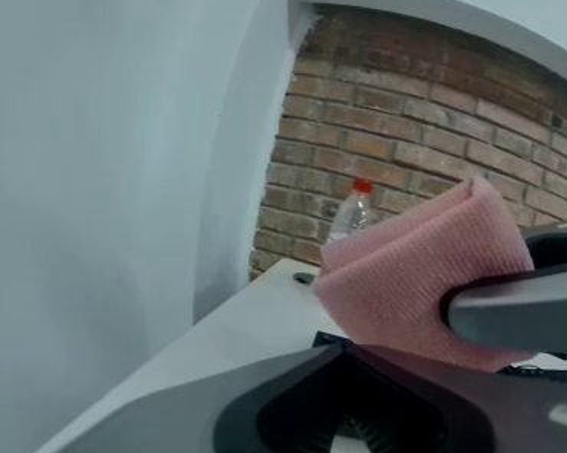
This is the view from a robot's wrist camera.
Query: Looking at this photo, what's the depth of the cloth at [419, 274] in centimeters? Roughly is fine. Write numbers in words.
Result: nine centimetres
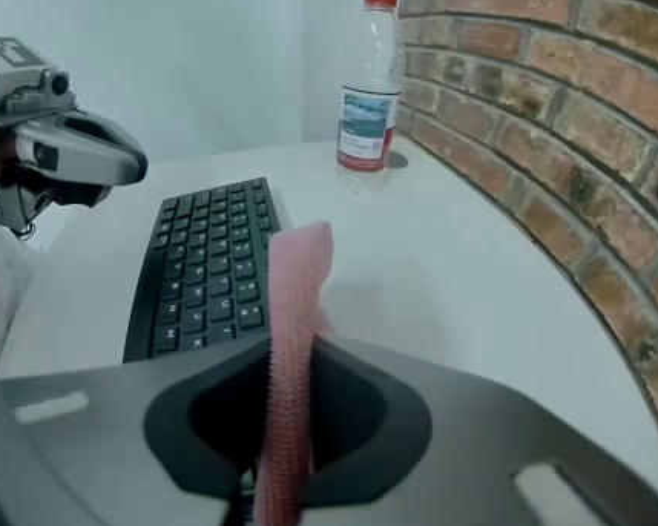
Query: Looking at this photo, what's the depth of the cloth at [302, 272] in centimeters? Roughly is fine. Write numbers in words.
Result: ten centimetres
